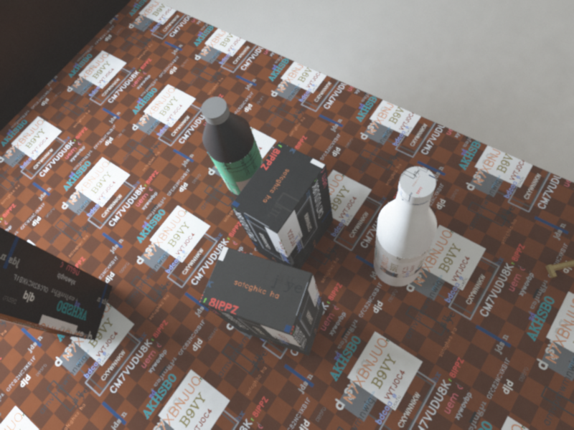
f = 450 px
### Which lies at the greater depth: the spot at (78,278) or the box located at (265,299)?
The spot at (78,278).

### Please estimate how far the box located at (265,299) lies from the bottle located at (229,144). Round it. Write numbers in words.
Twenty-one centimetres.

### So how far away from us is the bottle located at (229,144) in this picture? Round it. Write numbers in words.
Fifty-four centimetres.

